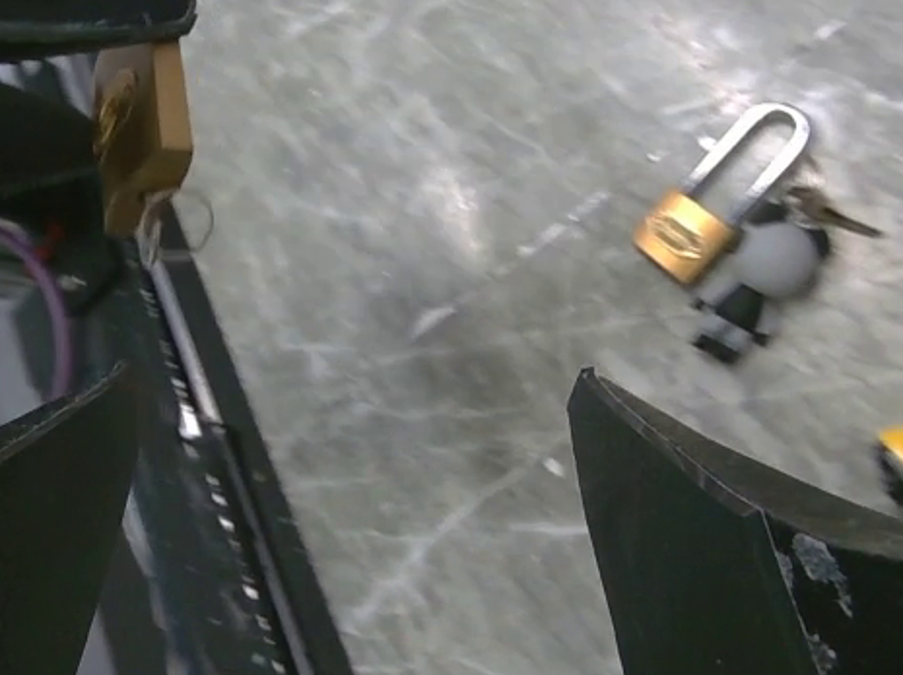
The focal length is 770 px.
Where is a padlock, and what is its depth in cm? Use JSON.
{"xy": [684, 237], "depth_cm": 28.6}
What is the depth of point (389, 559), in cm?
34.9
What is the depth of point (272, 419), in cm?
40.0
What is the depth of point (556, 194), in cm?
33.0
